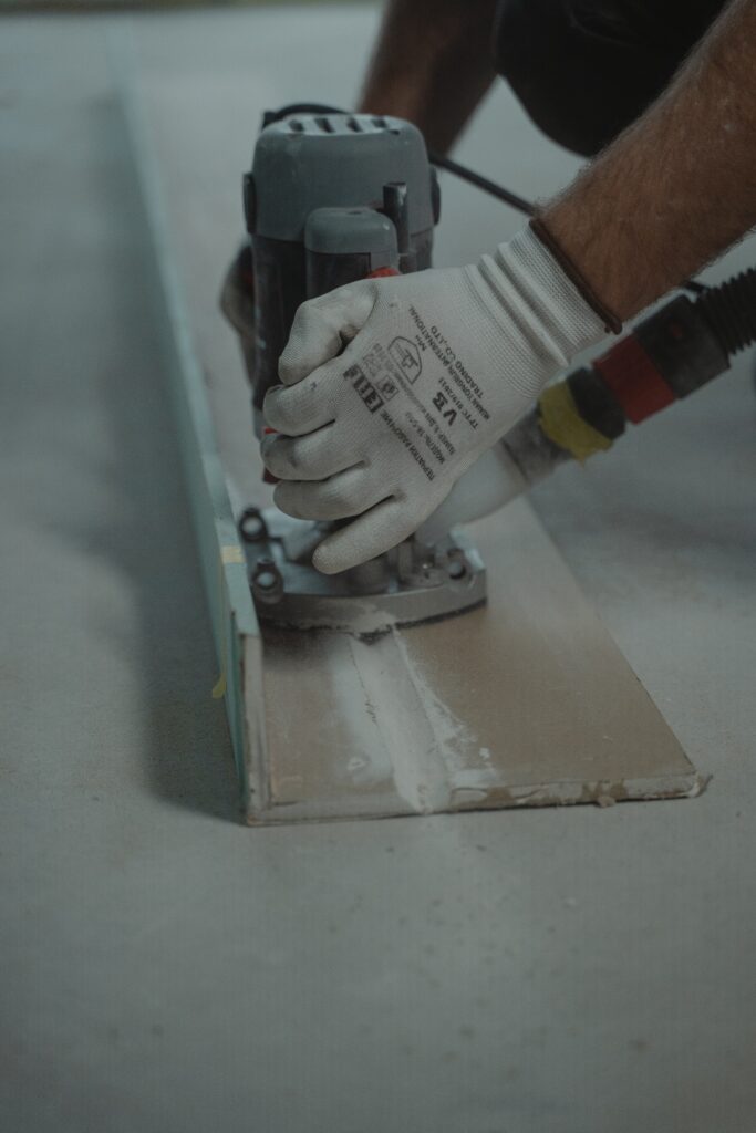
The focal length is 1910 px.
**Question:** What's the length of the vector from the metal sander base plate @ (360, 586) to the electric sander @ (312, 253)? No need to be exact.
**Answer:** Straight-line distance, the metal sander base plate @ (360, 586) to the electric sander @ (312, 253): 7 inches.

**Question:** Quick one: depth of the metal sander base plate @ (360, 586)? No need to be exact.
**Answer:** The metal sander base plate @ (360, 586) has a depth from the camera of 40 inches.

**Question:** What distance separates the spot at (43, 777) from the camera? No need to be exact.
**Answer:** The distance from the camera to the spot at (43, 777) is 37 inches.

